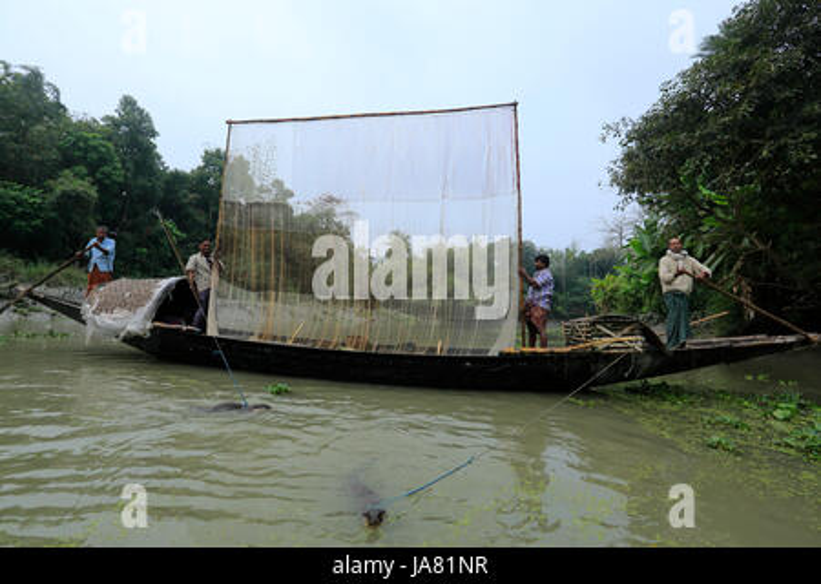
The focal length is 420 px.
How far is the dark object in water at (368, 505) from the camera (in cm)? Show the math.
Endpoints: (357, 477), (377, 527)
Real size ≈ 35.0 cm
Apparent size = √((377 − 357)² + (527 − 477)²) = 54 px
Distance from the camera = focal length × real size ÷ apparent size = 420 × 35.0 ÷ 54 = 272.2 cm
